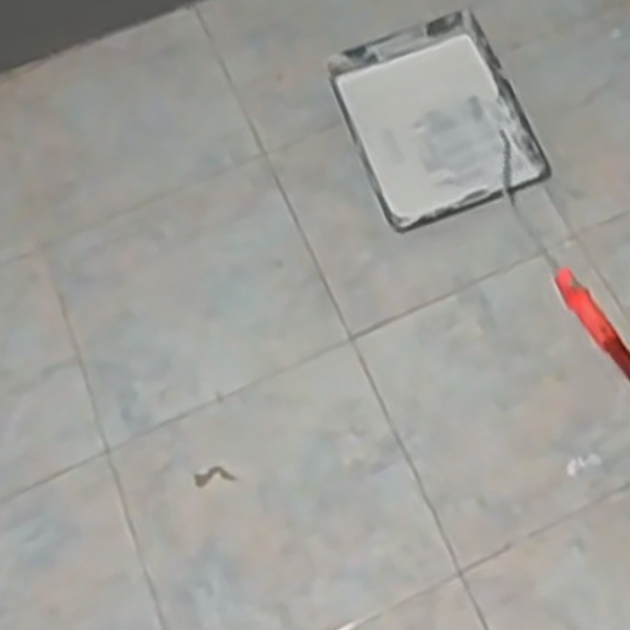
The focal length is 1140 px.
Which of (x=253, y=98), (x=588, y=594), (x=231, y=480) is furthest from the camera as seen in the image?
(x=253, y=98)

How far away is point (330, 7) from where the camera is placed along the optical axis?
201.2cm

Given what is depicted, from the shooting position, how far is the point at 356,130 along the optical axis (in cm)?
187.3

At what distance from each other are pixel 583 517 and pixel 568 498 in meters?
0.034

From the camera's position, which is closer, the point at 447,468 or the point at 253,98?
the point at 447,468

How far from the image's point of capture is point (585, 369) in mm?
1650

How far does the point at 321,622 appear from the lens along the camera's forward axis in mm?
1559

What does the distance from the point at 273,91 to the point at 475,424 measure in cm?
69.3

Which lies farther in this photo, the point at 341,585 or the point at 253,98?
the point at 253,98

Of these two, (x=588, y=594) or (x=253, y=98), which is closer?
(x=588, y=594)

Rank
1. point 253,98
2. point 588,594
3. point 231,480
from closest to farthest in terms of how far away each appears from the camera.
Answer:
point 588,594 < point 231,480 < point 253,98

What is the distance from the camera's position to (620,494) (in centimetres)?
156.4

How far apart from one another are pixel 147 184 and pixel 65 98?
239 mm

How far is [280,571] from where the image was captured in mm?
1593

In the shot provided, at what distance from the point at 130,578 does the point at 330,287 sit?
50.3 cm

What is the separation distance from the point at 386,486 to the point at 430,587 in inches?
5.97

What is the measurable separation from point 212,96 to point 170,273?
333 mm

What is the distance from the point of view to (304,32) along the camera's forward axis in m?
1.998

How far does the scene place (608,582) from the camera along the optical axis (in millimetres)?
1520

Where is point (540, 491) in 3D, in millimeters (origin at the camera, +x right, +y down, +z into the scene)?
(311, 242, 1589)

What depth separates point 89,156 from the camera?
1.946 m

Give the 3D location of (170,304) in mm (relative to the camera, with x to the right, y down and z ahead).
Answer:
(-223, -19, 1828)

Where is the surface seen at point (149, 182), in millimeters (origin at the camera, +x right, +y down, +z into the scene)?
(-272, -221, 1916)
